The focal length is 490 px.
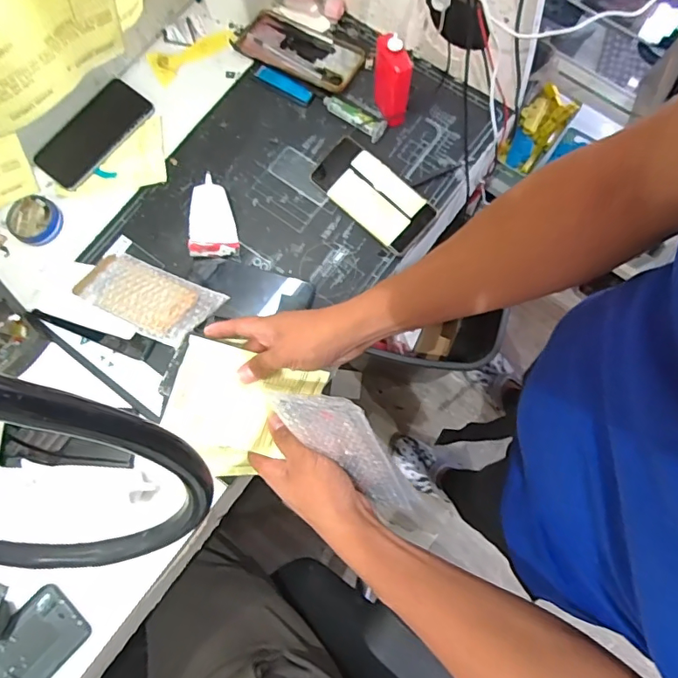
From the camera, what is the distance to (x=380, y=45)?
56.0 centimetres

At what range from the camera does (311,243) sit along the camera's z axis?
24.16 inches

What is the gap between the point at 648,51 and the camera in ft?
2.74

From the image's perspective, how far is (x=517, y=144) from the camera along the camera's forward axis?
109.5cm

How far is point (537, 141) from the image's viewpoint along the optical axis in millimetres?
1104

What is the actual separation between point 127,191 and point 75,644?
20.76 inches

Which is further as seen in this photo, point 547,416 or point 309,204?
point 309,204

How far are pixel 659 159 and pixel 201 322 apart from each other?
0.43 m

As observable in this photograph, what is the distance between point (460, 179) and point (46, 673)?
0.73 meters

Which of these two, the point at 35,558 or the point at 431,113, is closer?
the point at 35,558

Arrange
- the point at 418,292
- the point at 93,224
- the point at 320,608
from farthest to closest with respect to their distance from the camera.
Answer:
the point at 320,608 → the point at 93,224 → the point at 418,292

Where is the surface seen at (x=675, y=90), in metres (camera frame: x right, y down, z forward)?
(0.514, -0.379, 0.746)

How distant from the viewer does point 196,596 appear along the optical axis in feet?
2.36

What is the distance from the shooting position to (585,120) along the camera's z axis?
3.512 ft

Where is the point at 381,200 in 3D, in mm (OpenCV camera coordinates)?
(53, -172, 606)

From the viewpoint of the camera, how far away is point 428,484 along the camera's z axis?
1235mm

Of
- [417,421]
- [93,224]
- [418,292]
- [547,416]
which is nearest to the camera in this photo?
[547,416]

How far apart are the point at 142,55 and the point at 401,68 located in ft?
1.19

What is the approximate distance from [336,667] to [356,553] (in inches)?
18.12

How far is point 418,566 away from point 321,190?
44.5 cm

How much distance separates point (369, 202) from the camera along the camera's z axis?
2.000 feet

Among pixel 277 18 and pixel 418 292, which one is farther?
pixel 277 18

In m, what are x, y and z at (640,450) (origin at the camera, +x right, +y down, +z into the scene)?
(0.133, 0.049, 0.216)
